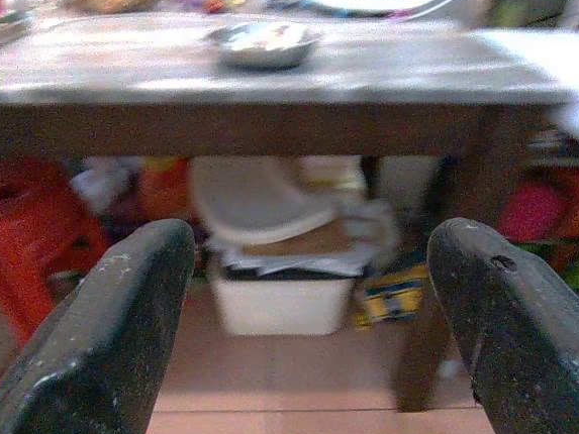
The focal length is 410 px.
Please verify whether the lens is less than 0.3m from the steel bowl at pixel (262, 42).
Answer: No.
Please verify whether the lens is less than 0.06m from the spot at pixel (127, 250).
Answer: No.
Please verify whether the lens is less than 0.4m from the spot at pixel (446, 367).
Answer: No.
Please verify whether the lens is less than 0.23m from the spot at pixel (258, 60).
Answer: No.
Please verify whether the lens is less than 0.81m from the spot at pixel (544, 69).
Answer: Yes.
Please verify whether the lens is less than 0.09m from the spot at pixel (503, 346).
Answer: Yes.
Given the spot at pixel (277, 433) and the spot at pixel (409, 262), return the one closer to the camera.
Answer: The spot at pixel (277, 433).
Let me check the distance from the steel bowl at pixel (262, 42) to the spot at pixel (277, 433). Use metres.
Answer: 0.734m.
